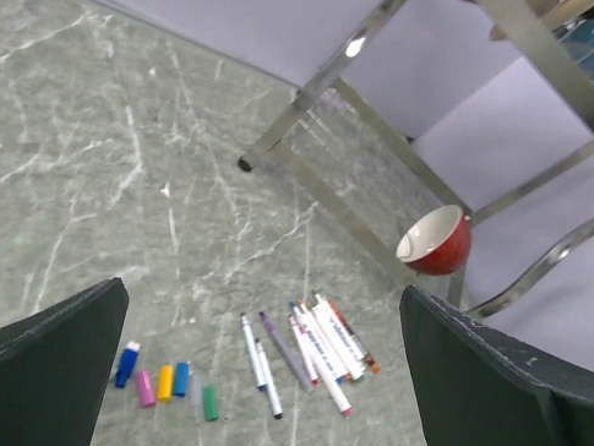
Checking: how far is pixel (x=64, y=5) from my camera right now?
61.2 centimeters
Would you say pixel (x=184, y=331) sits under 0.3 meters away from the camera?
no
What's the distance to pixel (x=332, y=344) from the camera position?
58.0 centimeters
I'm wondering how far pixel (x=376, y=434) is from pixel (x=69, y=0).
67.6 centimeters
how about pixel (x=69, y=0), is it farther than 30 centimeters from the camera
yes
